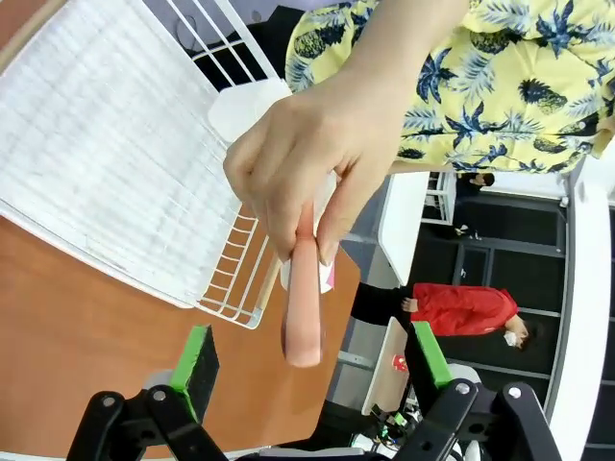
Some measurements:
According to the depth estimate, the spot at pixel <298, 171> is 8 inches from the camera.
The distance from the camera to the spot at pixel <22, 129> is 11 inches.
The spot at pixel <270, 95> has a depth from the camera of 16 inches.
